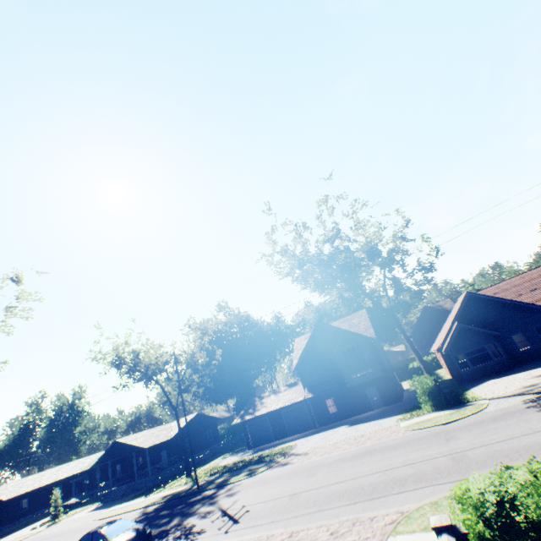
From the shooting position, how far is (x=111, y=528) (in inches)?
576

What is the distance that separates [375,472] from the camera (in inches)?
512

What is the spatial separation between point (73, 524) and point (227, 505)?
24969mm

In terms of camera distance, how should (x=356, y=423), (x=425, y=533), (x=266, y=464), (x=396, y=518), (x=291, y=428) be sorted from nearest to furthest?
(x=425, y=533) → (x=396, y=518) → (x=266, y=464) → (x=356, y=423) → (x=291, y=428)

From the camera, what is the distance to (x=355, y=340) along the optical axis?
31406 millimetres

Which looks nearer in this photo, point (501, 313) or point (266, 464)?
point (266, 464)

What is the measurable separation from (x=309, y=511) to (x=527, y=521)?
8961mm

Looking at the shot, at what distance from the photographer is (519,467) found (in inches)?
223

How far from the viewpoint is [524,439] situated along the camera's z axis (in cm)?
1088

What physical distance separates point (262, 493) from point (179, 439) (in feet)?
99.6

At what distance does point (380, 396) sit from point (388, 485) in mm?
20595

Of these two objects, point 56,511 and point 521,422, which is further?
point 56,511

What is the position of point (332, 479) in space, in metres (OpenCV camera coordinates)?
(3.26, 10.99, 14.21)

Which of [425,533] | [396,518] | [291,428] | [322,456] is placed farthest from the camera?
[291,428]

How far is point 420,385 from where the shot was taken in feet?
66.5

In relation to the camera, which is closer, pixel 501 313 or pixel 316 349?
pixel 501 313

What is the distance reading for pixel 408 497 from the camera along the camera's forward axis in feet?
32.2

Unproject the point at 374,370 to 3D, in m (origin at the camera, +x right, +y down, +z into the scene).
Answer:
(11.48, 11.02, 29.75)

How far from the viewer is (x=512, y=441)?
1110cm

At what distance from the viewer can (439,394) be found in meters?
20.7

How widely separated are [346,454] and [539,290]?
2688 centimetres

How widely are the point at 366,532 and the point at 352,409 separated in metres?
24.2

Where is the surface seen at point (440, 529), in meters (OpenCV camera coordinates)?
(3.89, 5.92, 6.18)
